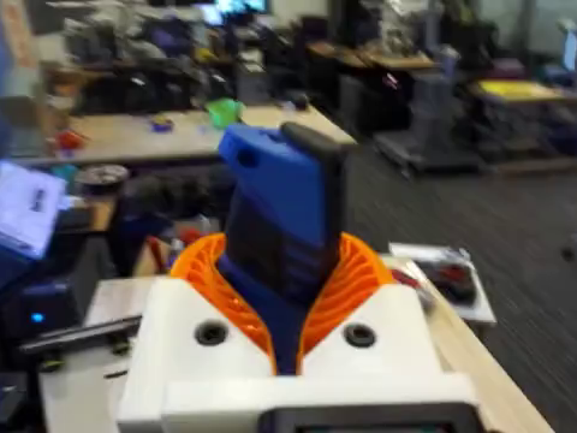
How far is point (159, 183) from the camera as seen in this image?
3033 millimetres

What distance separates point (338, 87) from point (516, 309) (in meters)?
4.035

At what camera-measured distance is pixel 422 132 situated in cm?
400.1

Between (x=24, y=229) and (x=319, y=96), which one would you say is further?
(x=319, y=96)

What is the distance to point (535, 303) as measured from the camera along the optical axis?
2.280 metres

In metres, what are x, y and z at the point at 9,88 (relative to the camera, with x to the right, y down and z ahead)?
(-1.447, -0.664, 2.211)

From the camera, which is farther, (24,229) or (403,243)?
(403,243)

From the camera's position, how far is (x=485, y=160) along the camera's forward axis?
151.95 inches

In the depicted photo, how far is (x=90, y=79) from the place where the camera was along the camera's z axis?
4468 mm

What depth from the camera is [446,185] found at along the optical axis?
3616 mm

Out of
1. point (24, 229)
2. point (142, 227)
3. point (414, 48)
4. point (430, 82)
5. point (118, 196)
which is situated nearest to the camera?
point (24, 229)

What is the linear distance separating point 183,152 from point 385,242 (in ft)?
4.471

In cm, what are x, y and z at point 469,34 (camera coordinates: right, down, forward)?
(188.5, -190.7, 463.7)

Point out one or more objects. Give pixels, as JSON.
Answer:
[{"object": "fat bright-blue powered screwdriver", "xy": [285, 223]}]

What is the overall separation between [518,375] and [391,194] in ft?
5.939

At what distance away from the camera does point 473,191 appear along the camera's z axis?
351.6 centimetres

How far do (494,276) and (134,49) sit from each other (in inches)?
162.83

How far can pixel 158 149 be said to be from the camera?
2.284 metres
